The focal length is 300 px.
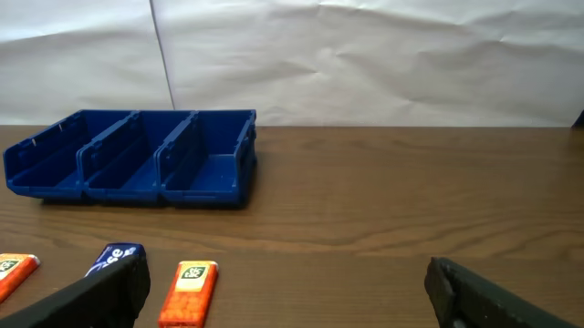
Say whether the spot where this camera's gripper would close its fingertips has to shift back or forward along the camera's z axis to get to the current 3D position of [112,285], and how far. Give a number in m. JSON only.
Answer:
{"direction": "back", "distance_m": 0.021}

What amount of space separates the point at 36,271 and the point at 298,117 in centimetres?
44.8

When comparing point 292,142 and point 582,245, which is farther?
point 292,142

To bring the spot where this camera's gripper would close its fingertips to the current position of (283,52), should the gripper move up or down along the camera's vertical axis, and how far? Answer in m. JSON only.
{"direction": "up", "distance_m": 0.232}

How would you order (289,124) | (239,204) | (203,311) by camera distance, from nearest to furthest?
(203,311), (239,204), (289,124)

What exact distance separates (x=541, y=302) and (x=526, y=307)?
283 mm

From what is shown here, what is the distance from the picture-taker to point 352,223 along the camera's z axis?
1.196 ft

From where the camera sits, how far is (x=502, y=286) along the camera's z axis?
283 millimetres

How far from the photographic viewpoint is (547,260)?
309mm

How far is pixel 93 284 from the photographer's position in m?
0.072

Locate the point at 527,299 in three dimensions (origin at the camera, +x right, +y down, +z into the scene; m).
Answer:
(0.217, 0.121, 0.271)

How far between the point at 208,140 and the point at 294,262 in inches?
10.80

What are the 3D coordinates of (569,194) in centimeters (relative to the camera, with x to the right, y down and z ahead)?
(38.3, 3.8, 40.7)

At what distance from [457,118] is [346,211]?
363mm

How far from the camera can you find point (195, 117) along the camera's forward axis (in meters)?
0.449

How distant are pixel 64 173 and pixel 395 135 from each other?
0.563 metres

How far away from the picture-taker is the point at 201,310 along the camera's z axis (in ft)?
0.823

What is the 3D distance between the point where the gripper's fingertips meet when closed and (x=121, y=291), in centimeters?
5.0

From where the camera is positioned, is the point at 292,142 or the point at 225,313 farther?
the point at 292,142

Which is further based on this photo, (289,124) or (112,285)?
(289,124)

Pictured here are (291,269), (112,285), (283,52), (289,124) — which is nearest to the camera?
(112,285)

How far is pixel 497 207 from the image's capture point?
1.266 feet

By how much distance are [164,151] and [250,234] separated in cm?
14.4

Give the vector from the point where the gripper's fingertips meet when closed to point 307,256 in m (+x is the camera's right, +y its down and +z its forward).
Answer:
(0.017, 0.065, 0.220)

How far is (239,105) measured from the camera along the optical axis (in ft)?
1.907

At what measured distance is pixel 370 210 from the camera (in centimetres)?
38.6

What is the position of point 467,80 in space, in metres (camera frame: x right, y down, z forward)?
(0.325, -0.159, 0.545)
